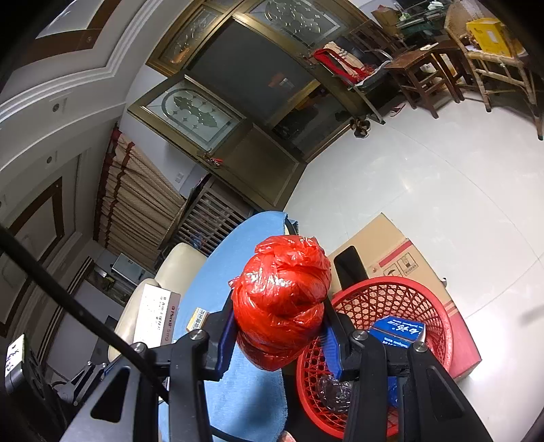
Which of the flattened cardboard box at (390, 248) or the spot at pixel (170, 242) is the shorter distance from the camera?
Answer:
flattened cardboard box at (390, 248)
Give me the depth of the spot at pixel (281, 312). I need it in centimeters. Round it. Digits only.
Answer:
9
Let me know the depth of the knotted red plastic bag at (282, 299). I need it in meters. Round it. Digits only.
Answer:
0.09
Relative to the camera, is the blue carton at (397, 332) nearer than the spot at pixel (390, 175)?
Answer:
Yes.
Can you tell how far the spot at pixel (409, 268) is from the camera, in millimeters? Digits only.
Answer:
384
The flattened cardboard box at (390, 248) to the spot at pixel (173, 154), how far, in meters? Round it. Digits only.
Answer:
3.05
